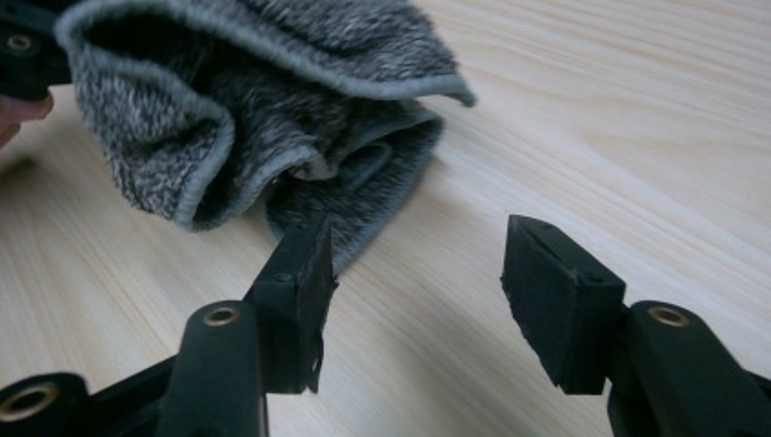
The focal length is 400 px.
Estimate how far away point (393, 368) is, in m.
0.128
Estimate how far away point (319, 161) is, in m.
0.129
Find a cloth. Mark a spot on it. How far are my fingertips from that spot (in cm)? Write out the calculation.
Where the fingertips would meet: pixel (416, 241), depth ≈ 11.2 cm
Cloth: pixel (273, 101), depth ≈ 12.4 cm
Forward = object depth − fingertip depth = 12.4 − 11.2 = 1.2 cm
Right of the fingertips ≈ -4.4 cm
Down from the fingertips ≈ -4.3 cm
Distance = √(forward² + right² + down²) = √(1.2² + (-4.4)² + (-4.3)²) = 6.3 cm
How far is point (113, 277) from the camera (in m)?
0.167
